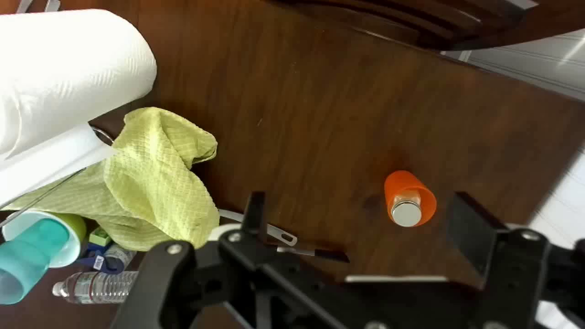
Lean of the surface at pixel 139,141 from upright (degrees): 71
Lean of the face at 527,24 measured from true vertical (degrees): 10
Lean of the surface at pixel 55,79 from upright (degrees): 0
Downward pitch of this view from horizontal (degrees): 65
